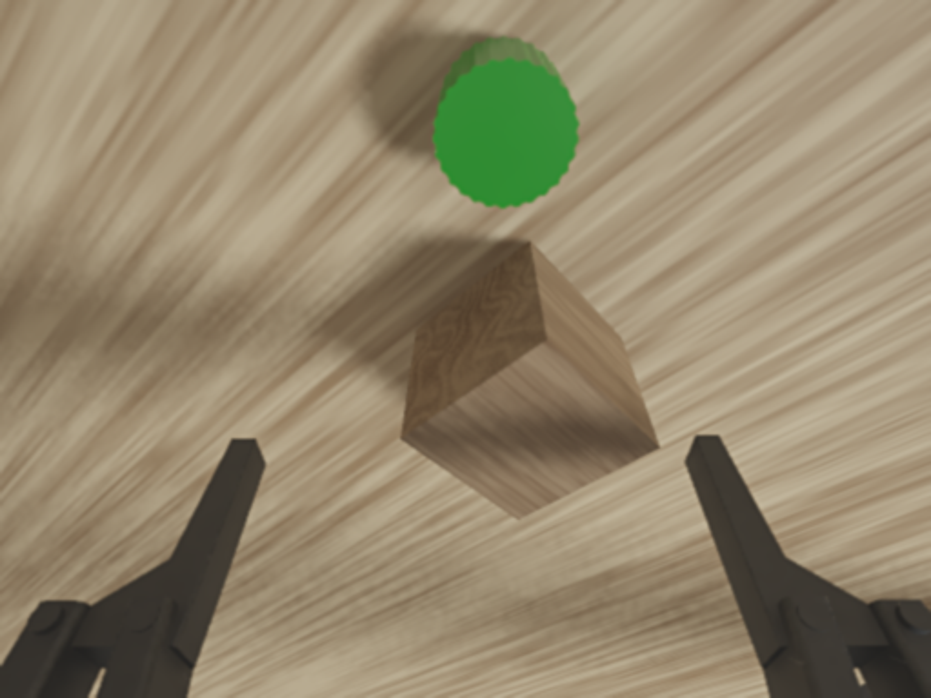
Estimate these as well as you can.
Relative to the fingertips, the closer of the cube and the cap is the cube.
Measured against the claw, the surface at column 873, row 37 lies right.
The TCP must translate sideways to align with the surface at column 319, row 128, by 3.3 cm left.
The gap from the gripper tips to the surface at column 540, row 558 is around 12.7 cm.
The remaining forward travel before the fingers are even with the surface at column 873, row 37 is 4.7 cm.
